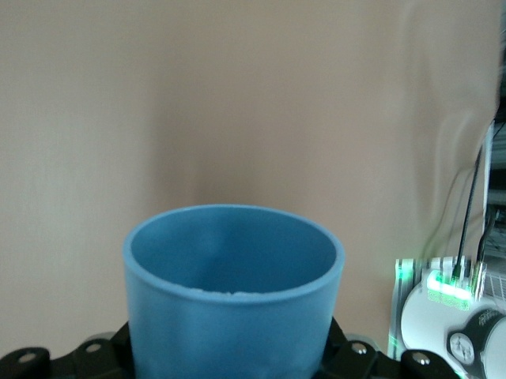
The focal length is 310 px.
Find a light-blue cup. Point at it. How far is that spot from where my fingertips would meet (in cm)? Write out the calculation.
Where the fingertips would meet: pixel (236, 308), depth ≈ 16.4 cm
Light-blue cup: pixel (232, 284), depth ≈ 17.3 cm
Ahead = object depth - fingertip depth = 17.3 - 16.4 = 0.9 cm
Right of the fingertips ≈ -0.2 cm
Down from the fingertips ≈ -1.0 cm
Distance = √(ahead² + right² + down²) = √(0.9² + (-0.2)² + (-1.0)²) = 1.4 cm
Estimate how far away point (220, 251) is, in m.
0.167
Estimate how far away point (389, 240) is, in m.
0.560
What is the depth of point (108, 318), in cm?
38.5
